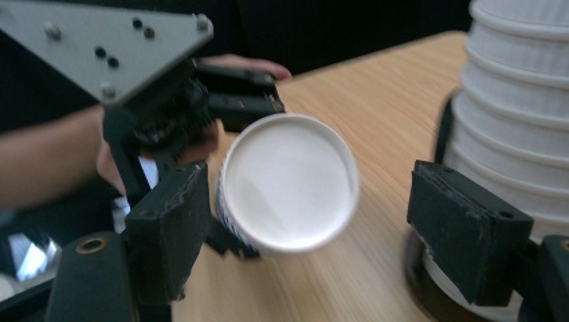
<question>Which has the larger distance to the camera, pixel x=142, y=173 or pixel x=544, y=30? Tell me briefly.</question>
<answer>Pixel x=142, y=173 lies farther out.</answer>
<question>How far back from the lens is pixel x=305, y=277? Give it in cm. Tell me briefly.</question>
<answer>Depth: 22.9 cm.</answer>
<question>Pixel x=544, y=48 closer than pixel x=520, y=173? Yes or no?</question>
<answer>Yes.</answer>
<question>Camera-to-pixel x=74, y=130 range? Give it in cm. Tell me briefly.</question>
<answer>It's about 26.9 cm away.</answer>
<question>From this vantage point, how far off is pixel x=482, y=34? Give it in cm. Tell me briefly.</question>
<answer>Its depth is about 11.2 cm.</answer>
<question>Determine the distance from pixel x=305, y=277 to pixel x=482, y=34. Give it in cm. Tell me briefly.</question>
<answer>It comes to 19.2 cm.</answer>
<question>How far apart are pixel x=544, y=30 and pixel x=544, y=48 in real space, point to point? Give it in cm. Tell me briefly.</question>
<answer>Close to 0.6 cm.</answer>
